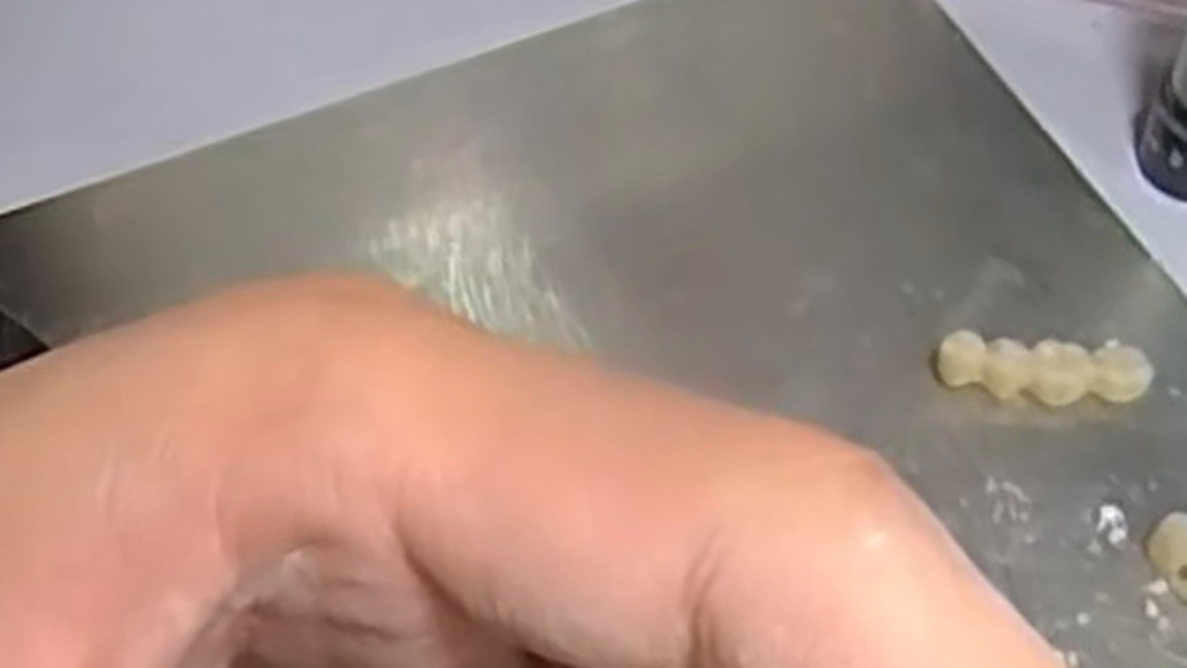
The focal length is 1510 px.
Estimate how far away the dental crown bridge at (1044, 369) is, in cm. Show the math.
Endpoints: (934, 362), (1154, 377)
Physical size ~ 3.5 cm
Size in pixels = sqrt((1154 - 934)**2 + (377 - 362)**2) = 221 px
Depth = focal length * physical size / size in pixels = 1510 * 3.5 / 221 = 23.9 cm
